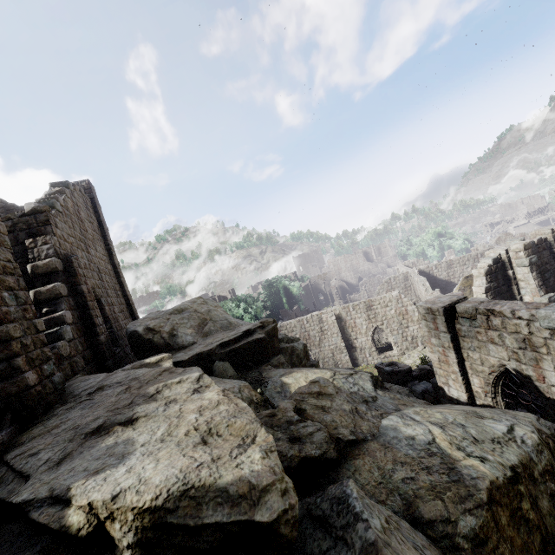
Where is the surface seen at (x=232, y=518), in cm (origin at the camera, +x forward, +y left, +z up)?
(237, 38, -205)

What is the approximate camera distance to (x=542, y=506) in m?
4.06

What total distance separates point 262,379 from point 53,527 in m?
7.22

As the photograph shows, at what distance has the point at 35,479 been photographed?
137 inches

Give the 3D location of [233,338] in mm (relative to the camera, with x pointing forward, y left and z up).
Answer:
(11977, 1890, -2639)

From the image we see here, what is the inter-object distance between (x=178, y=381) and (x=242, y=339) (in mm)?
7019

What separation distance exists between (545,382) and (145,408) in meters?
10.2

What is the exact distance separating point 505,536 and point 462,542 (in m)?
0.61

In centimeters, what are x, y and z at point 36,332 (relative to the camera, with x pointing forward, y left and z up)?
(611, 529, -121)

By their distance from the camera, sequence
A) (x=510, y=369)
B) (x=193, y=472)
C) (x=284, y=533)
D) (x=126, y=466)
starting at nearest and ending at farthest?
(x=284, y=533) → (x=193, y=472) → (x=126, y=466) → (x=510, y=369)

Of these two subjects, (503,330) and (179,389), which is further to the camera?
(503,330)

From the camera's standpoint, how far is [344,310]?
28422mm

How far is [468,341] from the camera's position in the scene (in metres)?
9.76

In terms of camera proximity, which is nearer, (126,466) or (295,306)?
(126,466)

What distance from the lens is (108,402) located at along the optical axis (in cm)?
503

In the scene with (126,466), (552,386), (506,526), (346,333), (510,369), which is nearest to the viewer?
(126,466)

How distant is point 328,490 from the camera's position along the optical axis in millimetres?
3607

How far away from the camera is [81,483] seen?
3023 mm

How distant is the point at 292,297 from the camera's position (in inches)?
2168

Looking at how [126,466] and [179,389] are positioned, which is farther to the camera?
[179,389]

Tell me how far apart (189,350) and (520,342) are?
11011 millimetres

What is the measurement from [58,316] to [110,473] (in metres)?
7.35

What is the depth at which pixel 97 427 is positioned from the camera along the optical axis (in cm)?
427
